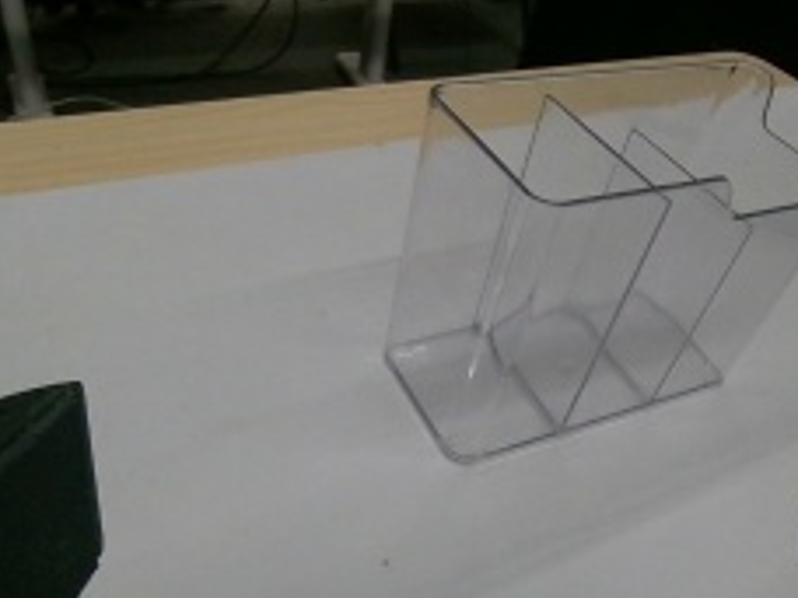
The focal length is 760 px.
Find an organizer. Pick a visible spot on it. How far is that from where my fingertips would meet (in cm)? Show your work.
Where the fingertips would meet: pixel (471, 449), depth ~ 11.2 cm
Organizer: pixel (621, 215), depth ~ 19.0 cm
Forward = object depth - fingertip depth = 19.0 - 11.2 = 7.8 cm
Right of the fingertips ~ 4.5 cm
Down from the fingertips ~ -5.4 cm
Straight-line distance = sqrt(forward**2 + right**2 + down**2) = sqrt(7.8**2 + 4.5**2 + (-5.4)**2) = 10.5 cm
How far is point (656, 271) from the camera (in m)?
0.216
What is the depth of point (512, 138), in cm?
23.1
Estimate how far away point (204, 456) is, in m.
0.239
